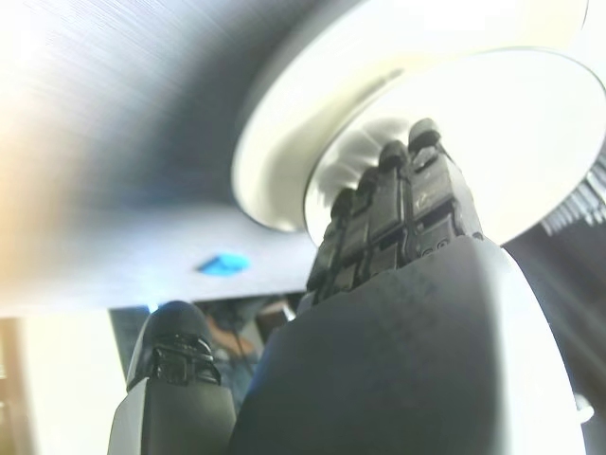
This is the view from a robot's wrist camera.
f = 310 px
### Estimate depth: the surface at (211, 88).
The camera is 0.118 m from the surface at (211, 88).

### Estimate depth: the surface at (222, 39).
The camera is 0.103 m from the surface at (222, 39).

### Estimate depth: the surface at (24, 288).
The camera is 0.181 m from the surface at (24, 288).

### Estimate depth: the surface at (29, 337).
The camera is 0.424 m from the surface at (29, 337).

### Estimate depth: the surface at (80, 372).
The camera is 0.405 m from the surface at (80, 372).

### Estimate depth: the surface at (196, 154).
The camera is 0.146 m from the surface at (196, 154).

